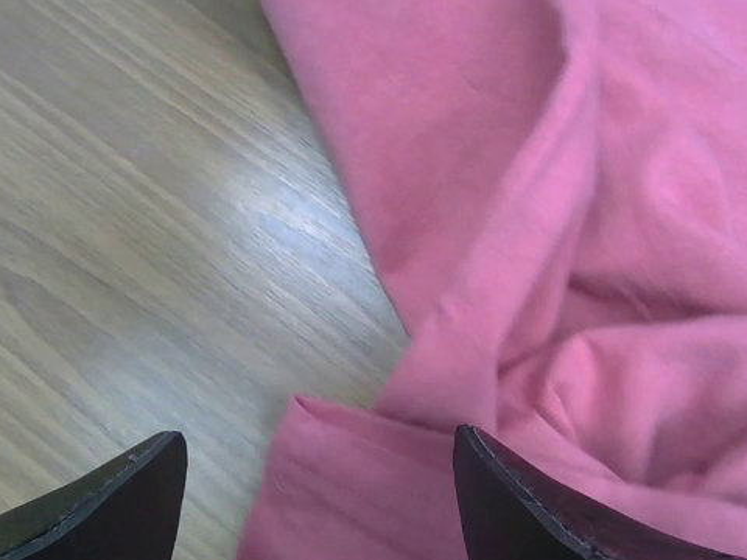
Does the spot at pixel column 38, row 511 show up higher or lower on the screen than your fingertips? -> Lower
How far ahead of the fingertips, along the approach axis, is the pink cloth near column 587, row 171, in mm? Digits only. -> 64
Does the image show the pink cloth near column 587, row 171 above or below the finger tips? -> Above
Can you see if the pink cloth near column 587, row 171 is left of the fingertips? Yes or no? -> No
